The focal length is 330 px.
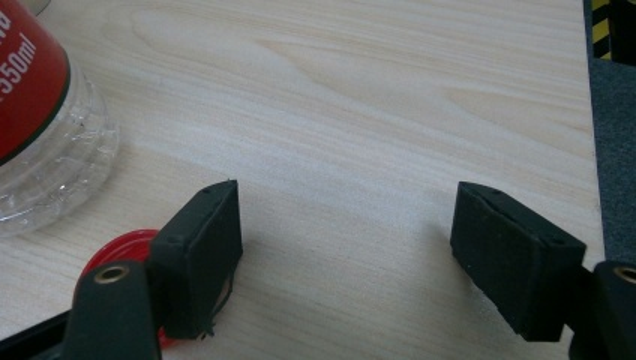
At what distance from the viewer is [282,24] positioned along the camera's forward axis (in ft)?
0.517

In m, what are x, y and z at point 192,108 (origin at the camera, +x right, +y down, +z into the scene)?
(-0.051, -0.029, 0.133)

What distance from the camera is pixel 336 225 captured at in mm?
108

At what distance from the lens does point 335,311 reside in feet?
0.314

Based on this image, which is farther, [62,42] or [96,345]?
[62,42]

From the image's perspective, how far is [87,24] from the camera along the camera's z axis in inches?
6.28

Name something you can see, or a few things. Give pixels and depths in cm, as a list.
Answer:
- bottle (45, 128): 8.6 cm
- red cap (113, 251): 9.2 cm

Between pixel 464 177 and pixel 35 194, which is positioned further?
pixel 464 177

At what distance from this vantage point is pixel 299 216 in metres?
0.110

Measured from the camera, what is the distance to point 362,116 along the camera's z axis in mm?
130

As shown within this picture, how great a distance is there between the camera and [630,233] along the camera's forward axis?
1.863 feet

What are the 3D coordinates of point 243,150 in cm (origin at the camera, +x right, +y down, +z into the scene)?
(-2.8, -1.1, 12.3)

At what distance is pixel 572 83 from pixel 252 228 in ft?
0.477

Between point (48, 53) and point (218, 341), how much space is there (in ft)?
0.301

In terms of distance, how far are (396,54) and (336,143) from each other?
0.184ft

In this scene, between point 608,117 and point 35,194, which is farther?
point 608,117

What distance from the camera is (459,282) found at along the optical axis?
0.099 m

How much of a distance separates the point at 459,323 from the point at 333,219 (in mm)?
48
